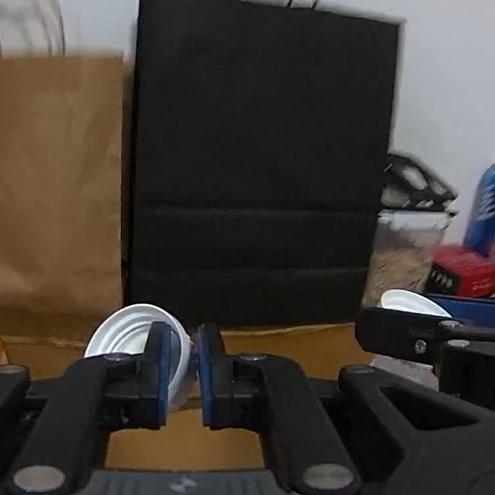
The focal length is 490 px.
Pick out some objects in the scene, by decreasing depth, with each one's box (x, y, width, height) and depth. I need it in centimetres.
- clear plastic container: [363, 210, 92, 96]; 51.9 cm
- brown cardboard box: [4, 325, 367, 146]; 34.2 cm

